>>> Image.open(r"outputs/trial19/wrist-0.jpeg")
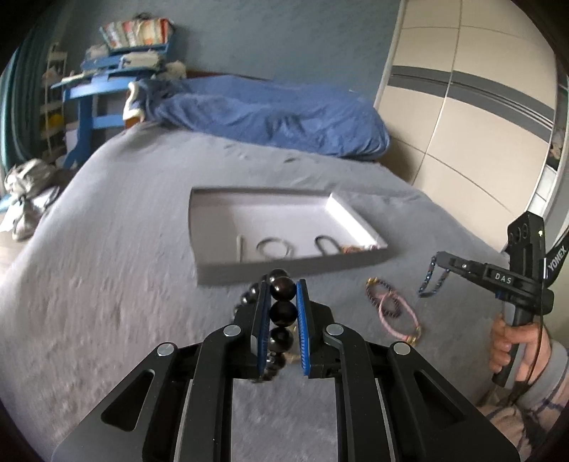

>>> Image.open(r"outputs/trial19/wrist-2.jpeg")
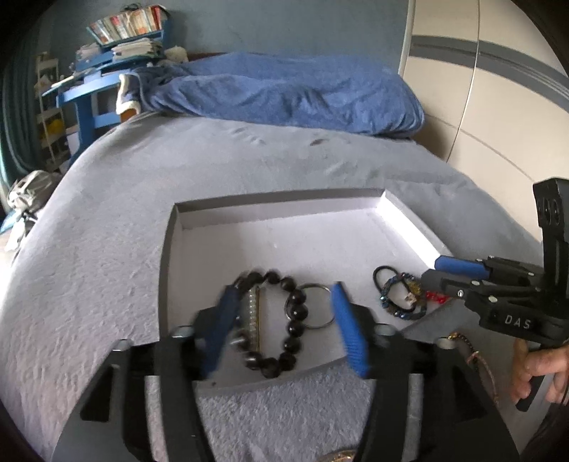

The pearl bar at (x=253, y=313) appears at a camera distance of 168 mm.
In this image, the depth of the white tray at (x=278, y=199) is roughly 255 mm.
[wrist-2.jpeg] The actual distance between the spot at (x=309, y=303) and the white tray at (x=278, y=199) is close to 128 mm.
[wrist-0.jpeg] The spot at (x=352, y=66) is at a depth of 1487 mm.
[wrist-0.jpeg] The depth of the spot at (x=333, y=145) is 1012 mm.
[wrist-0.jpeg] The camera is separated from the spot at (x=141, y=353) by 145 mm.
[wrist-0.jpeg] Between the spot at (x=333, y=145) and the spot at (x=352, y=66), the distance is 1237 mm.
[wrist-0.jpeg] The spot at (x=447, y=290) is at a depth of 325 mm.
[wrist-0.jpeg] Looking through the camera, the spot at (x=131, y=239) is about 257 mm away.
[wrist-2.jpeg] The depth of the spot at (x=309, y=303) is 184 mm.
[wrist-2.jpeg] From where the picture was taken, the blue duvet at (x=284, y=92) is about 747 mm away.
